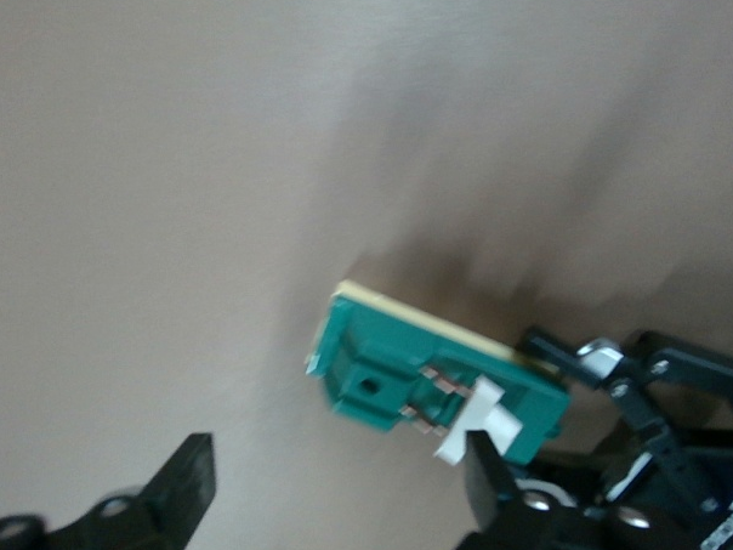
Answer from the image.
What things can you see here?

Black gripper fingers, a green and cream plastic part with a white piece and copper-coloured bits, and a plain greyish surface.

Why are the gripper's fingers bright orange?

The gripper's fingers aren't orange; they're black.

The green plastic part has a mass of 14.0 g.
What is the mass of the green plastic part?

The green plastic part has a mass of 14.0 g.

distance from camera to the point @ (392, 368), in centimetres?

19.8

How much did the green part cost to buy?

The photo doesn't show a price, so I can't tell what it cost.

